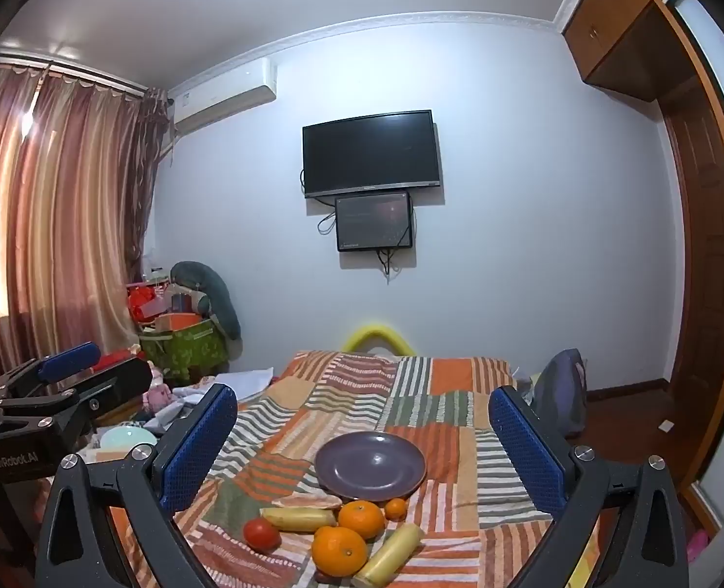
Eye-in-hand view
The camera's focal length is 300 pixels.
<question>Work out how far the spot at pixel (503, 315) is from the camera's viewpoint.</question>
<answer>Roughly 1.492 m from the viewpoint.</answer>
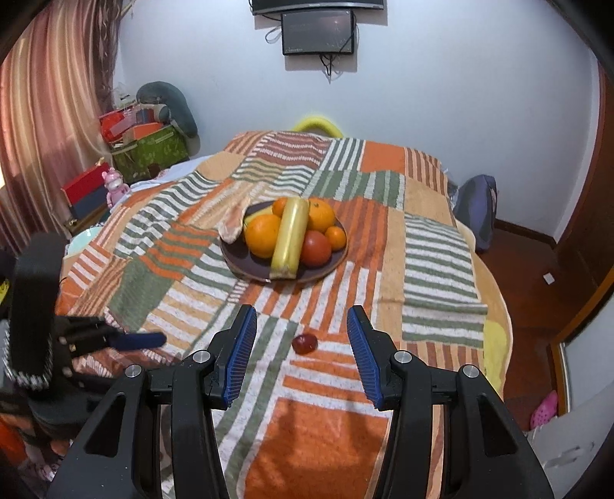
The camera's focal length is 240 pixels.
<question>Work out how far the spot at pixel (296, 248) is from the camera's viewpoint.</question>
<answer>Roughly 0.285 m from the viewpoint.</answer>
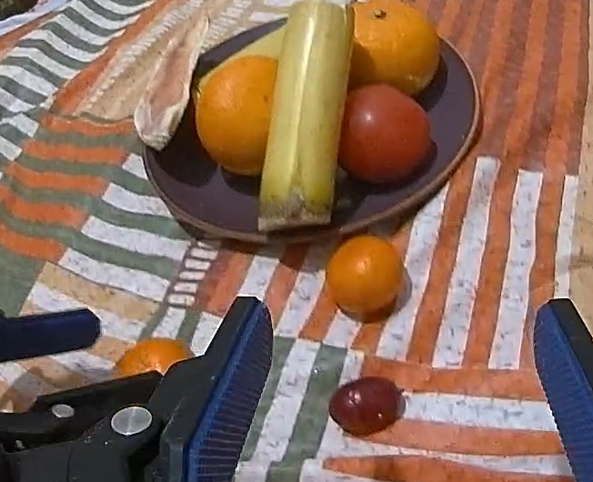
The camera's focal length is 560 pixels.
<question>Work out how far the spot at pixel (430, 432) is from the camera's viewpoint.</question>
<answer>Roughly 0.206 m from the viewpoint.</answer>
